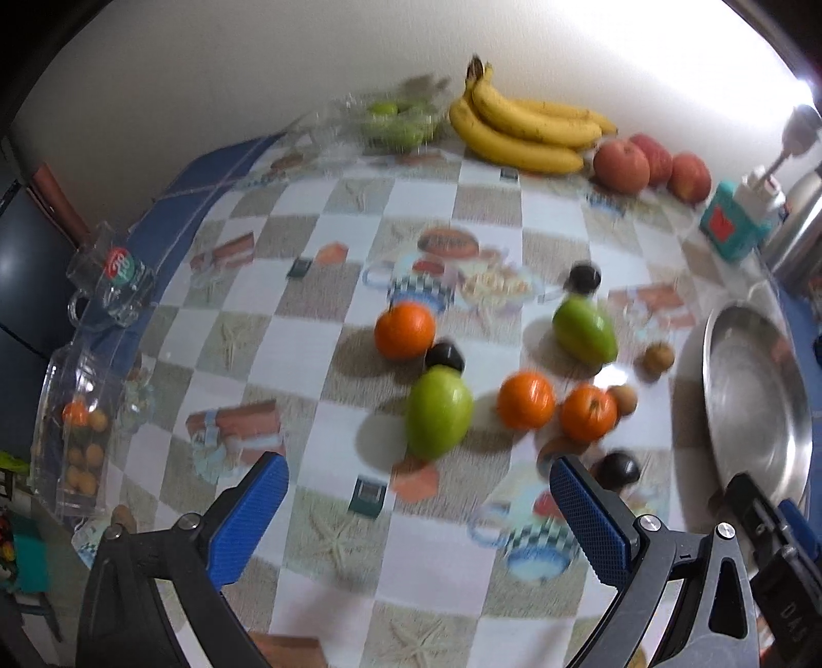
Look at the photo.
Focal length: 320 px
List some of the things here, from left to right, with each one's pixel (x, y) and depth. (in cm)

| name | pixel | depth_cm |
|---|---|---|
| clear plastic container | [398, 121] | 29.4 |
| green mango | [439, 408] | 17.0 |
| yellow banana bunch | [496, 147] | 29.1 |
| yellow banana bunch | [512, 119] | 26.4 |
| yellow banana bunch | [549, 109] | 27.0 |
| green mango | [584, 331] | 18.8 |
| red peach | [620, 166] | 25.2 |
| small brown longan | [626, 397] | 17.5 |
| small brown longan | [658, 357] | 18.5 |

